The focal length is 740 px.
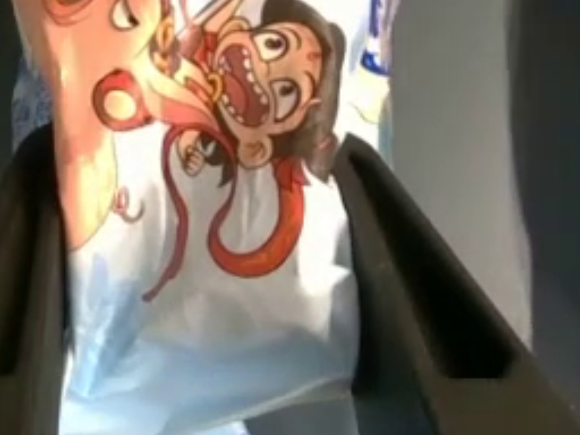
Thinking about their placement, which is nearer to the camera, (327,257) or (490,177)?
(327,257)

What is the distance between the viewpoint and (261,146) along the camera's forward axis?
9.3 cm

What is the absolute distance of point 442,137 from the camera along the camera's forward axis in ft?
0.637

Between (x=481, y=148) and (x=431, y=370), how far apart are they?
0.396ft

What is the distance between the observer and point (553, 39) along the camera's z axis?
0.638 feet

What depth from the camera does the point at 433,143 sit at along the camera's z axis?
194mm

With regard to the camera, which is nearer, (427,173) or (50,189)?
(50,189)

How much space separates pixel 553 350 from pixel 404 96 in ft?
0.224

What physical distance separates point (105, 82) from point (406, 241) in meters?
0.042

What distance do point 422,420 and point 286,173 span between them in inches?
1.28

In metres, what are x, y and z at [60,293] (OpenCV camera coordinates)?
(-0.028, 0.009, 0.087)

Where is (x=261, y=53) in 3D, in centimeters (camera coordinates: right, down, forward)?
(-0.4, -2.0, 9.3)

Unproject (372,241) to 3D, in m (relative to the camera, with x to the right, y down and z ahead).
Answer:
(0.009, 0.003, 0.094)

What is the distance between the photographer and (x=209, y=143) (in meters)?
0.092

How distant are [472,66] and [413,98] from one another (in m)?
0.016

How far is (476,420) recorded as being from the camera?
76 millimetres

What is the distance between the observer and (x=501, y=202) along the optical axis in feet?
0.618

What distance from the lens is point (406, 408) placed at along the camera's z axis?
82 millimetres

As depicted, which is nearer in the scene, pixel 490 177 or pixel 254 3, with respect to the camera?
pixel 254 3

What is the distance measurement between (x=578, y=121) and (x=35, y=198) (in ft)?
0.458

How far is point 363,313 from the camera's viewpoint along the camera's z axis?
0.095 metres
